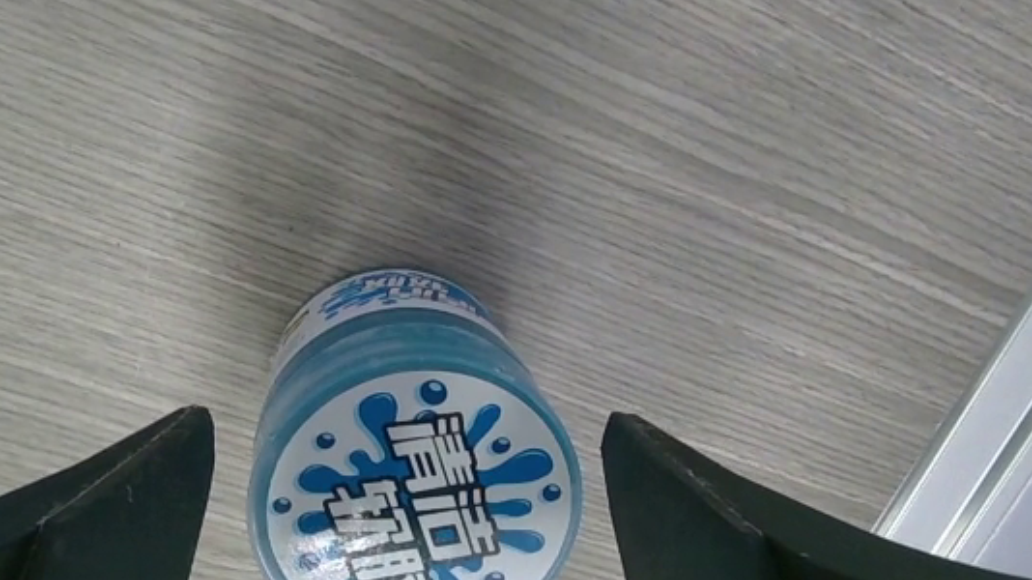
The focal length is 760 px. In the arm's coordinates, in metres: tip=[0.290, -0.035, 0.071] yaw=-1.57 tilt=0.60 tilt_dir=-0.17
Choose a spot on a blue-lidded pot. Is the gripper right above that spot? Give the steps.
Blue-lidded pot: pixel (418, 490)
Spot straight below the gripper: (404, 427)
Error right in the image: about 0.002 m
Error up in the image: about -0.008 m
Image right, in the arm's axes = (cos(yaw), sin(yaw)) = (cos(-1.57), sin(-1.57)) = (0.001, -1.000)
Image up, in the arm's axes = (-sin(yaw), cos(yaw)) = (1.000, 0.001)
Move = error right * image right + error up * image up = 0.002 * (0.001, -1.000) + (-0.008) * (1.000, 0.001) = (-0.008, -0.002) m
New position = tip + move = (0.290, -0.035) + (-0.008, -0.002) = (0.282, -0.037) m
Distance to move = sqrt((-0.008)^2 + (-0.002)^2) = 0.008 m
Lined up (within 0.02 m)? 0.008 < 0.02, so yes
